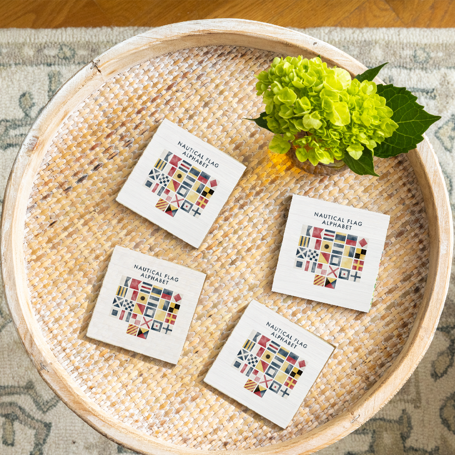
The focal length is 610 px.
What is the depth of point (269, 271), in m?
0.676
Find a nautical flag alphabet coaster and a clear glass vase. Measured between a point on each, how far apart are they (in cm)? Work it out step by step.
Nautical flag alphabet coaster: at (181, 183), depth ≈ 67.4 cm
Clear glass vase: at (317, 167), depth ≈ 66.1 cm
Difference in the image plane ≈ 14.9 cm
Depth difference = 67.4 − 66.1 = 1.3 cm
Distance = √(difference in the image plane² + depth difference²) = √(14.9² + 1.3²) = 15.0 cm
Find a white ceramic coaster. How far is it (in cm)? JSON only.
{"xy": [268, 364], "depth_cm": 66.3}
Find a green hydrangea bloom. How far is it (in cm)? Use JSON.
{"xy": [321, 110], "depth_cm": 55.5}
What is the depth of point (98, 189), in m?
0.680
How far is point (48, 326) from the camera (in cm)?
67.0
